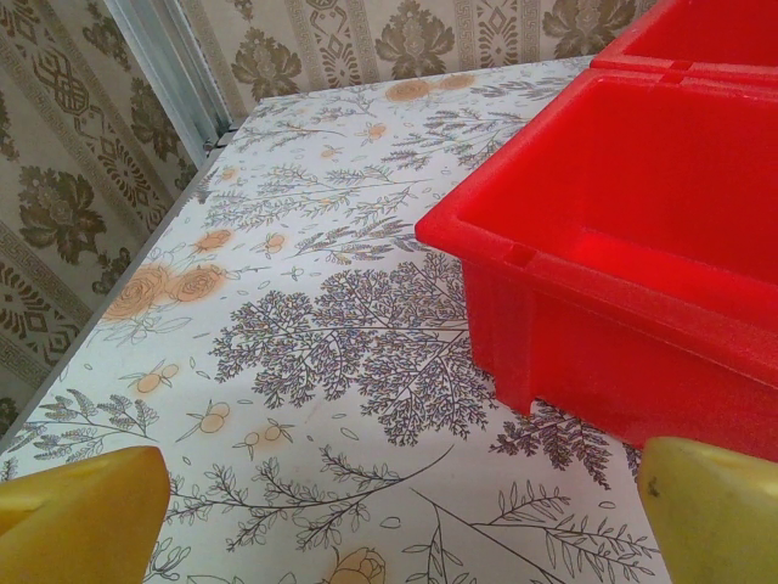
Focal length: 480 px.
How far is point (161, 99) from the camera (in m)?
0.43
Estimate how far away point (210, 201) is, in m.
0.34
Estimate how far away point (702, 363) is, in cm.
11.3
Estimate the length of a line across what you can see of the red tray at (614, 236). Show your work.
True size ≈ 14.0 cm
Edge pixels: (596, 69), (596, 424)
Apparent size = 424 - 69 = 355 px
